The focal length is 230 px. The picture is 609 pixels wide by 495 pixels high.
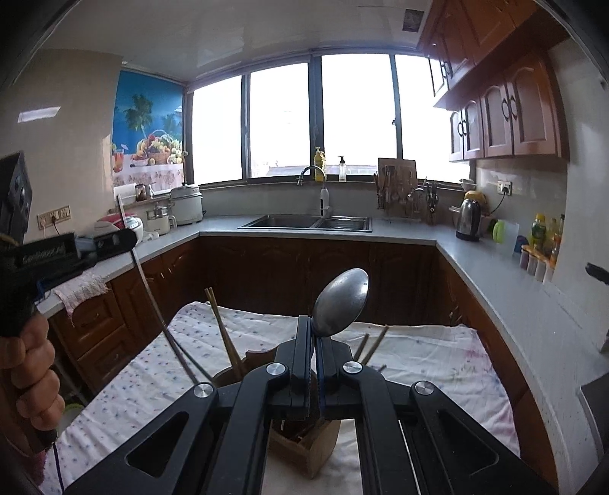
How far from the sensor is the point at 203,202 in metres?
2.06

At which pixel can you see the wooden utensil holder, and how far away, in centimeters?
(305, 446), 18.2 centimeters

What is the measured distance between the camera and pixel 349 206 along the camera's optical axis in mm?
1731

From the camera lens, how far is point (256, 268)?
4.633ft

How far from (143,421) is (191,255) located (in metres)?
1.24

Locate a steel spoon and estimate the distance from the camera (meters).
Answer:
[343, 303], 0.100 meters

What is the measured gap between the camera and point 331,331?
0.10 metres

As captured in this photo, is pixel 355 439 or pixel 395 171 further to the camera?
pixel 395 171

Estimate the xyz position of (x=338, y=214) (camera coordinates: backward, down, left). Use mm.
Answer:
(-1770, -350, -225)

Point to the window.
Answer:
(328, 118)

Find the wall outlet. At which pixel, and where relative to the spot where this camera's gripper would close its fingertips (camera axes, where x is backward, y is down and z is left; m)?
(504, 187), offset (-0.937, -0.507, -1.265)

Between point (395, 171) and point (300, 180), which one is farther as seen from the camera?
point (300, 180)

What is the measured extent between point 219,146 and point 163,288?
1.50m

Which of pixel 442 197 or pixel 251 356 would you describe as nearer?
pixel 251 356

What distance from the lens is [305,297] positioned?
4.606 feet

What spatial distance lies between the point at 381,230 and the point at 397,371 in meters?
1.00

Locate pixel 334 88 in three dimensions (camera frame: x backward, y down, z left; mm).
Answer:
(-1568, -1440, -213)

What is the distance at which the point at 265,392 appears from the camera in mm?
67

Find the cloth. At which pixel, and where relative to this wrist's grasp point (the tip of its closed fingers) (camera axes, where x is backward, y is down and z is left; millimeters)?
(419, 366), offset (-279, 180, -225)

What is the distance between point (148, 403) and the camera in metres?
0.30

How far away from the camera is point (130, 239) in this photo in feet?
0.52

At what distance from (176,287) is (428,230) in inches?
61.09
